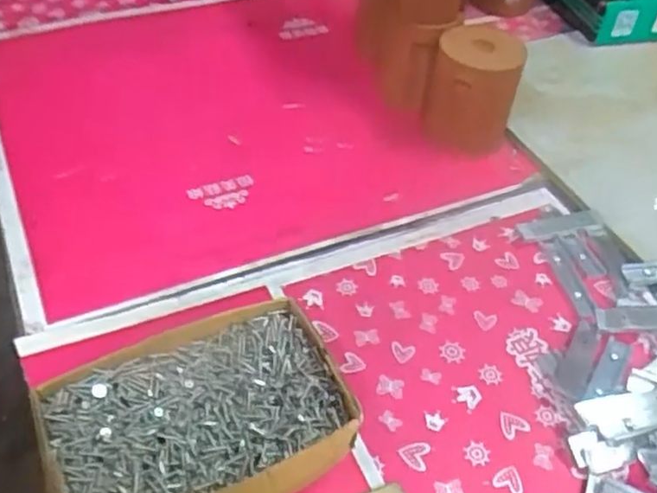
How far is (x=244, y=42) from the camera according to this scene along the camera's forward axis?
0.761m

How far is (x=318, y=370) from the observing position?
0.433 metres

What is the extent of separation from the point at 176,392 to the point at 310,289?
0.486 ft

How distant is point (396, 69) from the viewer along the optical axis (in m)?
0.704

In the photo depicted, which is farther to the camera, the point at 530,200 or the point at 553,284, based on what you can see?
the point at 530,200

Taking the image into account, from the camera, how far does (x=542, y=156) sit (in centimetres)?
63.8

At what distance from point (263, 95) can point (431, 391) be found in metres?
0.374

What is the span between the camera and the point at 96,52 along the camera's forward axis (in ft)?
2.409

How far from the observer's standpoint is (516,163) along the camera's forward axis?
644 millimetres

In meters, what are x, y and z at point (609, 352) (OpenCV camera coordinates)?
(0.204, 0.077, 0.494)

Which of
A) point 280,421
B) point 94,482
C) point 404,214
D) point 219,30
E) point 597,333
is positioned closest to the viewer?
point 94,482

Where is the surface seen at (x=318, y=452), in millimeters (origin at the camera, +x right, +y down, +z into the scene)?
(-6, 118, 389)

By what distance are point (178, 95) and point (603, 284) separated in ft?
1.493

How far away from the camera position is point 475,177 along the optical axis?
62.3 centimetres

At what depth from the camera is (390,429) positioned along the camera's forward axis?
1.489 ft

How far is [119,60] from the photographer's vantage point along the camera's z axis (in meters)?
0.730

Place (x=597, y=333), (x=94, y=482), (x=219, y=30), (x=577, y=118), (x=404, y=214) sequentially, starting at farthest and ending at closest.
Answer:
(x=219, y=30) > (x=577, y=118) > (x=404, y=214) > (x=597, y=333) > (x=94, y=482)

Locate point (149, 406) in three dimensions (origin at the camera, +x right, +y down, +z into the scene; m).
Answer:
(-0.106, 0.095, 0.406)

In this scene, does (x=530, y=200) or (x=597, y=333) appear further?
(x=530, y=200)

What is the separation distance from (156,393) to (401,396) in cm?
16.5

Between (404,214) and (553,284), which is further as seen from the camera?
(404,214)

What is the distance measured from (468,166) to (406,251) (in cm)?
12.1

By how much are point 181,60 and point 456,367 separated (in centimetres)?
44.6
